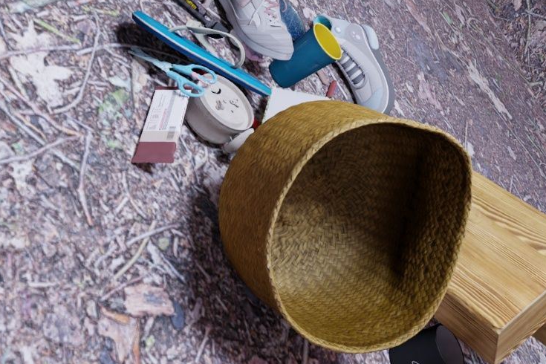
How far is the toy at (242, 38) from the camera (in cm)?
123.5
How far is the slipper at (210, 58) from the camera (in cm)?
105.8
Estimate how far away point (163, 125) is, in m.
0.922
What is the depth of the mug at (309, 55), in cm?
125.9
